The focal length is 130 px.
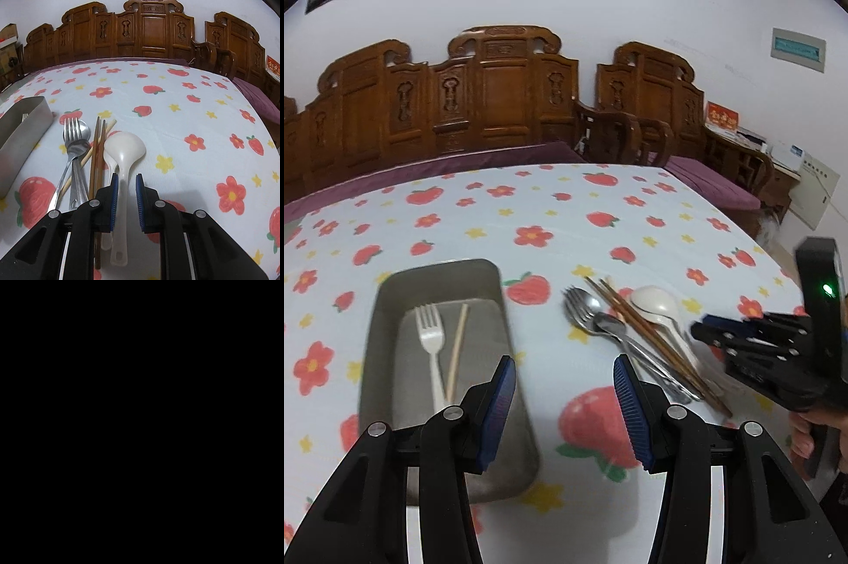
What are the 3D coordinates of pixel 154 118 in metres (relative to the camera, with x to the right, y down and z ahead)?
(0.026, -0.038, 0.231)

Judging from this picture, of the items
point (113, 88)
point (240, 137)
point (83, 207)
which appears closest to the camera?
point (83, 207)

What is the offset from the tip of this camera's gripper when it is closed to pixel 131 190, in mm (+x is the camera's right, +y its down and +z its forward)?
(3, 15, 17)

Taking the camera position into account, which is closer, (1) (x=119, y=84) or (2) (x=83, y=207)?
(2) (x=83, y=207)

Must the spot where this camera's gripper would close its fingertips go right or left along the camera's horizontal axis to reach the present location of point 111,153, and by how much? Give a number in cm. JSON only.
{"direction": "left", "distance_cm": 2.3}

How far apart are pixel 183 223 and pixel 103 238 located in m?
0.09

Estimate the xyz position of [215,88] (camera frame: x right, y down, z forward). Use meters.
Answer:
(0.240, -0.162, 0.349)

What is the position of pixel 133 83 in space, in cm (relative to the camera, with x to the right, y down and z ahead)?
(-1.6, -15.1, 33.4)

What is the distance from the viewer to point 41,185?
0.449ft

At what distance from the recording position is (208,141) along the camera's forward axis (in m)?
0.20

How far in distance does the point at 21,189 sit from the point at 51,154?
0.256 ft

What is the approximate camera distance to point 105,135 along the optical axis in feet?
0.66

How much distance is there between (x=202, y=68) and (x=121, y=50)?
2.465 ft

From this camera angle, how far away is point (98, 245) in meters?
0.10

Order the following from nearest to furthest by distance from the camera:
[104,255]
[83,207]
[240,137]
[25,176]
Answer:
[83,207]
[104,255]
[25,176]
[240,137]

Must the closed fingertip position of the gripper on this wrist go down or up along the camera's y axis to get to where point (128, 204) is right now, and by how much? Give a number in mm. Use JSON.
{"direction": "down", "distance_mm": 28}

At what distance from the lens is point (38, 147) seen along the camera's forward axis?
0.598 feet

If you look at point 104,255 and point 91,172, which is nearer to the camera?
point 104,255

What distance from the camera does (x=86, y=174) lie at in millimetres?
155

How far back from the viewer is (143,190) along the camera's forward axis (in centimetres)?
9.6

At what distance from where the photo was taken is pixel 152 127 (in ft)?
0.70

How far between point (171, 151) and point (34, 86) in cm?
61.3

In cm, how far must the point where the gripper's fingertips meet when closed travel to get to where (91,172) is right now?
5.3

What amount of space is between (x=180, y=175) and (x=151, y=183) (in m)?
0.04

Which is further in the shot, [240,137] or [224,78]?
[224,78]

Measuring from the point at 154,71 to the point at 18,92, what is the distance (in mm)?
636

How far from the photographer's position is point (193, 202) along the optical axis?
0.438 feet
